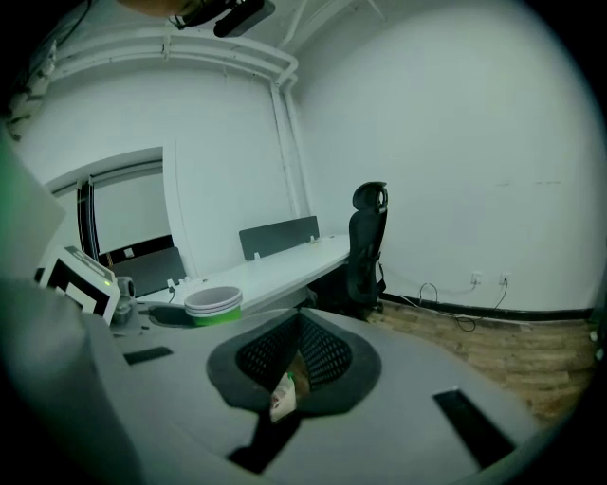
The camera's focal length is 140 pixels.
Determine whether the spot at pixel (400, 277) is located at a distance greater than 50 cm from the camera. Reply YES or NO.
YES
depth check: the spot at pixel (303, 175) vs the black office chair at (365, 241), which is farther
the spot at pixel (303, 175)
Find the distance between the spot at pixel (318, 108) and the camera. (Unit: cm) Roughly is fine.
128 cm
If I'm looking through this camera, how far away is the cups at (213, 306) (cm)? Roughly is fine.
13 cm
